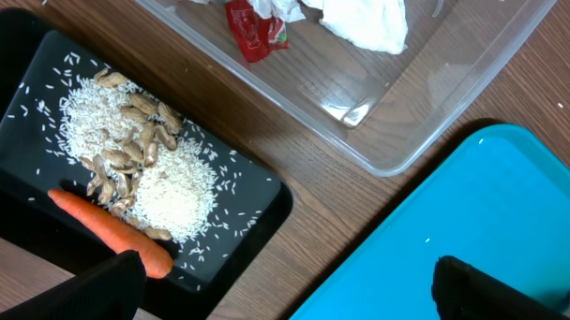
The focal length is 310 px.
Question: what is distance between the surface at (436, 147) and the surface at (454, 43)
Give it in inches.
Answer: Around 3.9 inches.

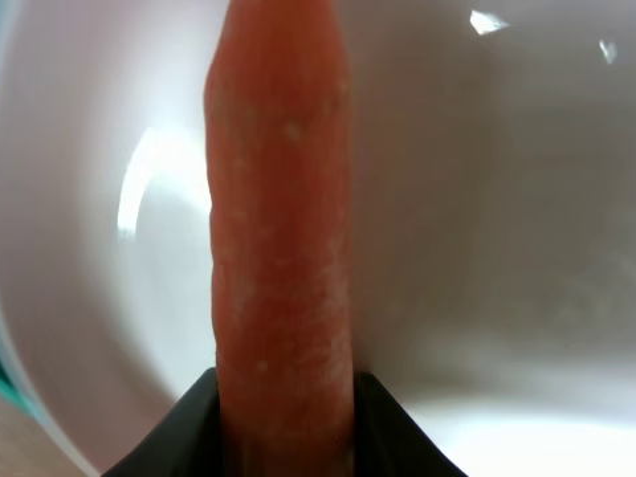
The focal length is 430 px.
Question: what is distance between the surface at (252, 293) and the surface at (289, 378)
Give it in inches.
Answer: Around 0.6 inches.

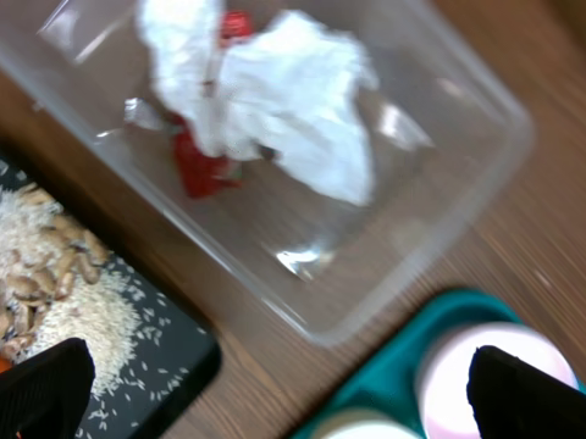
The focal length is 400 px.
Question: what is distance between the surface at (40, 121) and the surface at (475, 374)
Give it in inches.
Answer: Around 13.3 inches.

